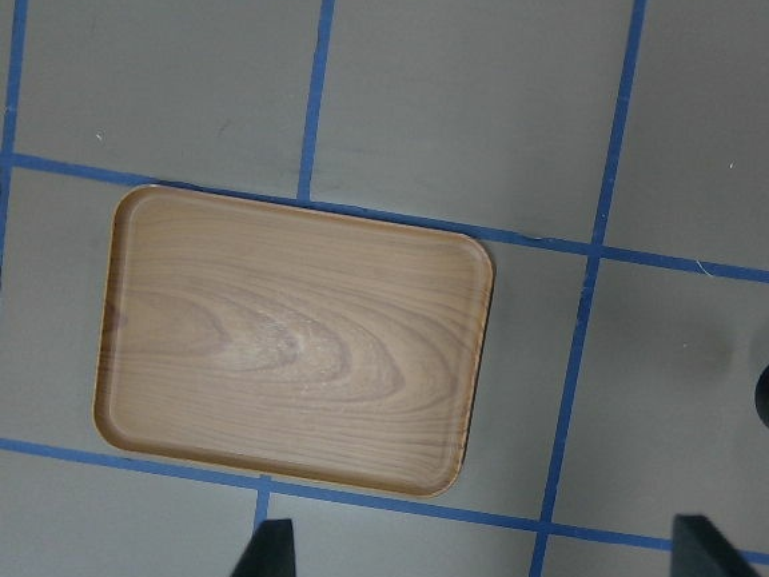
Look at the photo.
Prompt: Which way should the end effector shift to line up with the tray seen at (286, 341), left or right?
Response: left

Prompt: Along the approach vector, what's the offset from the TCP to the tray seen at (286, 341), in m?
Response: approximately 0.356m

